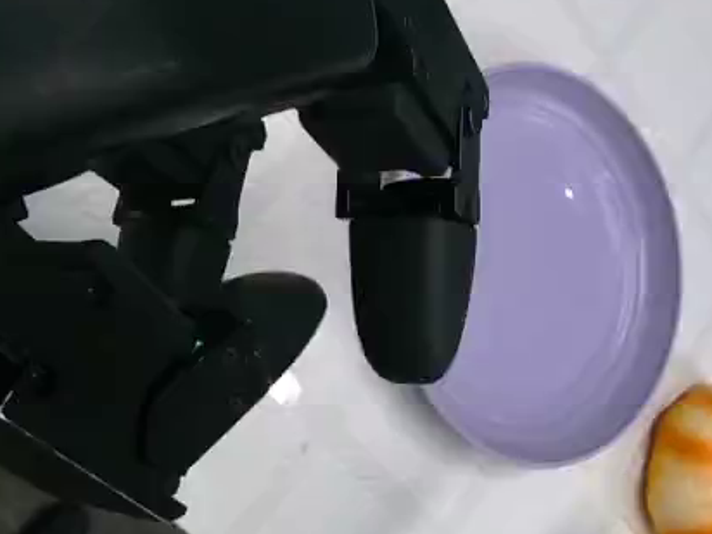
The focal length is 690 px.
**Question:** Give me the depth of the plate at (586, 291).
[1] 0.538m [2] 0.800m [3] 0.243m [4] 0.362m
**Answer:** [4]

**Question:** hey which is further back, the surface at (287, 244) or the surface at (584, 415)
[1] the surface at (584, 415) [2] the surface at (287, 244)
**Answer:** [1]

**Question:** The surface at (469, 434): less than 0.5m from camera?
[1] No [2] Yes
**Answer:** [2]

